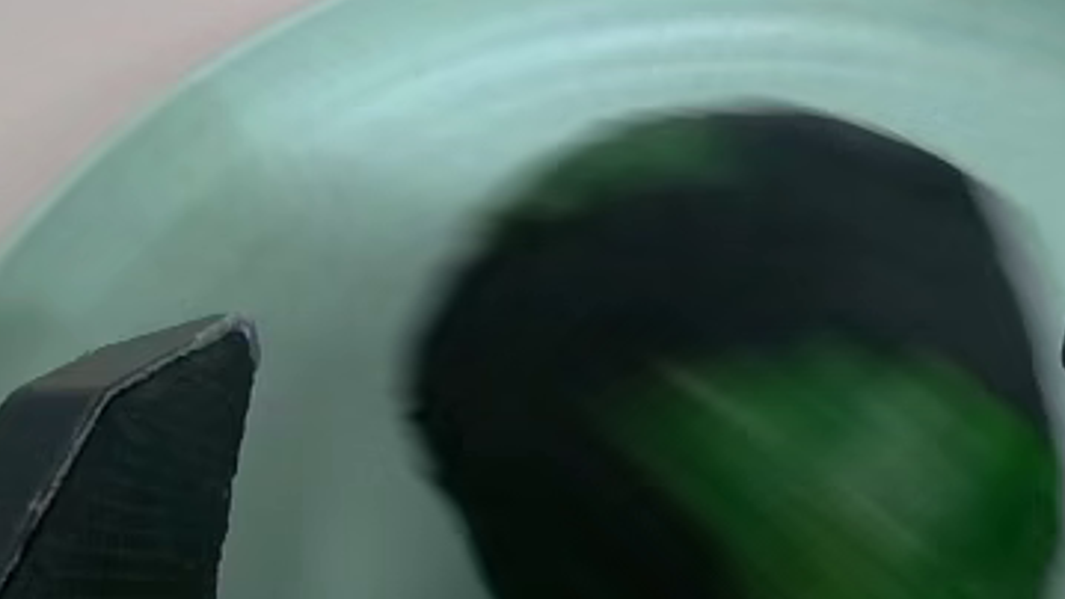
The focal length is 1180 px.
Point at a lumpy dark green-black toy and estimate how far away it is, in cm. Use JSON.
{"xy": [731, 413], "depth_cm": 8.4}
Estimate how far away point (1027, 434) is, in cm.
8.8
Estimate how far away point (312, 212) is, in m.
0.160
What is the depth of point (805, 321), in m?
0.086
